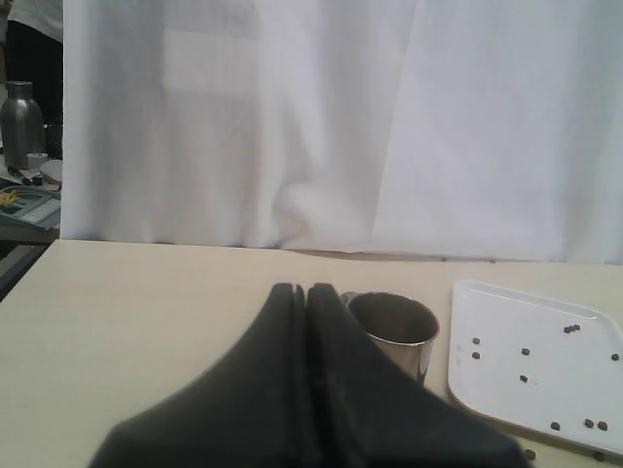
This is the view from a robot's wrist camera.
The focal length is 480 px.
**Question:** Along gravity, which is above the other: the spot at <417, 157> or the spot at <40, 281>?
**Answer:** the spot at <417, 157>

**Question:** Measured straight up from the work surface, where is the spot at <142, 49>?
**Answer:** roughly 26.3 cm

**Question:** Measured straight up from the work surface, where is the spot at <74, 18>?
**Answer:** roughly 29.1 cm

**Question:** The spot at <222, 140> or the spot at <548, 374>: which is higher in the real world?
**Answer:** the spot at <222, 140>

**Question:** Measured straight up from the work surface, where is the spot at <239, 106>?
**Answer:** roughly 20.7 cm

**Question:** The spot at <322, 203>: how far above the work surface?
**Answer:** roughly 8.1 cm

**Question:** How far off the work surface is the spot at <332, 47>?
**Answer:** roughly 28.9 cm

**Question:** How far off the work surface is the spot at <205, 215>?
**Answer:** roughly 4.9 cm

